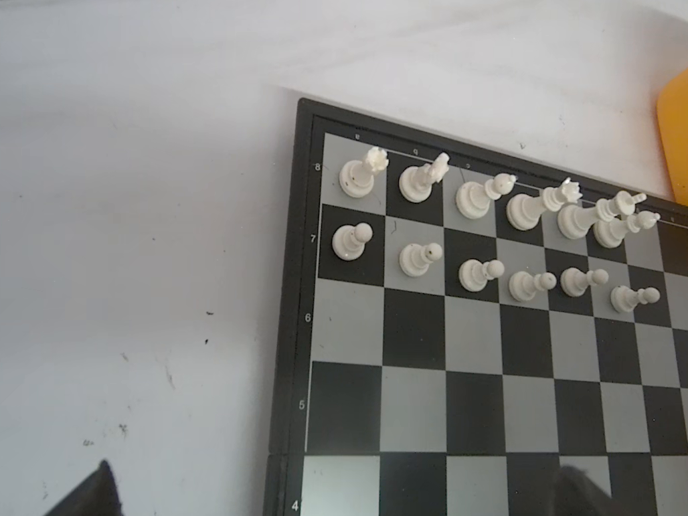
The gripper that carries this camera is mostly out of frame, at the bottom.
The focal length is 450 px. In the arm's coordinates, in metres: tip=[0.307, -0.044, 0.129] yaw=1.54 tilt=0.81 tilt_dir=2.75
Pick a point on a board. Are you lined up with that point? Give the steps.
Board: at (444, 391)
Where the gripper would land if it went straight down: (235, 434)
Offset right in the picture ≈ 0.099 m
Offset up in the picture ≈ 0.016 m
Picture right, in the arm's axes = (cos(yaw), sin(yaw)) = (cos(1.54), sin(1.54)) = (0.031, 1.000)
Picture up, in the arm's axes = (-sin(yaw), cos(yaw)) = (-1.000, 0.031)
Move = offset right · picture right + offset up · picture up = 0.099 · (0.031, 1.000) + 0.016 · (-1.000, 0.031) = (-0.013, 0.099) m
Goal = tip + move = (0.307, -0.044) + (-0.013, 0.099) = (0.294, 0.055) m
Distance to move = √((-0.013)² + 0.099²) = 0.100 m
Lined up (within 0.02 m)? 0.100 ≥ 0.02, so no
